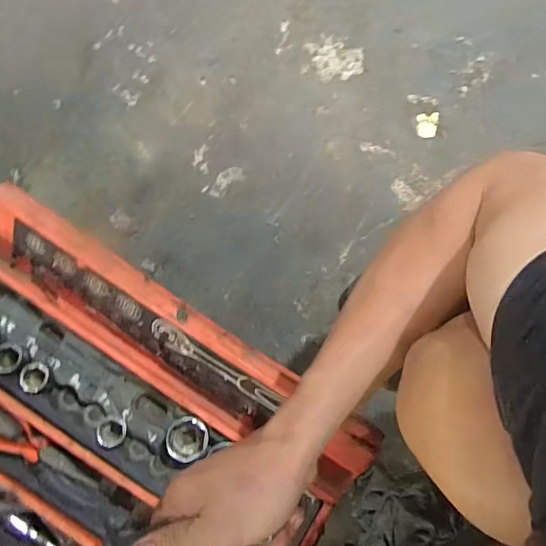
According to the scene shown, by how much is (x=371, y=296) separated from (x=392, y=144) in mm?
399

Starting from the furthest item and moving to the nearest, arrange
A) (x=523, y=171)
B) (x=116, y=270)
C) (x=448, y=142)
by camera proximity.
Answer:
(x=448, y=142), (x=116, y=270), (x=523, y=171)

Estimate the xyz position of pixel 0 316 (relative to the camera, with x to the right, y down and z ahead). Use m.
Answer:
(-0.297, 0.047, 0.534)

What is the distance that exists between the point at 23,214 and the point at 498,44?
651 mm

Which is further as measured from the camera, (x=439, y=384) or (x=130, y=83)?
(x=130, y=83)

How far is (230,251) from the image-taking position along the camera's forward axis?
0.69 metres

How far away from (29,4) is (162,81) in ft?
0.74

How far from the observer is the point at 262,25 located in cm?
69.3

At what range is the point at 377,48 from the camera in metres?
0.69

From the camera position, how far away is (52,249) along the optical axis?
20.13 inches

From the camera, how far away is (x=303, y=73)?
2.262 ft

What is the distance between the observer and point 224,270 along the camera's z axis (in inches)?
26.94

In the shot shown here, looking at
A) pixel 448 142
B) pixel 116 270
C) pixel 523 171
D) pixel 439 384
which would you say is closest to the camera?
pixel 439 384

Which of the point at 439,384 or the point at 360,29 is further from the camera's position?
the point at 360,29

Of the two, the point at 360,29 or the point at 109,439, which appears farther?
the point at 360,29

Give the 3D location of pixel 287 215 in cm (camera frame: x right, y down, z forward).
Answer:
(2.0, -7.9, 68.1)

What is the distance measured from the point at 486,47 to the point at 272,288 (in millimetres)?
449

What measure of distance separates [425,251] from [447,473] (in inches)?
5.67

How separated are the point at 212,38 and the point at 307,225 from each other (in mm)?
300

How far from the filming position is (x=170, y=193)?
685 mm

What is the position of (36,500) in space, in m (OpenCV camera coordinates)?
(-0.262, 0.252, 0.541)

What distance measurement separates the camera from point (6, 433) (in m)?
0.56

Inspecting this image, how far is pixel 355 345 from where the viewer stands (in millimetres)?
333
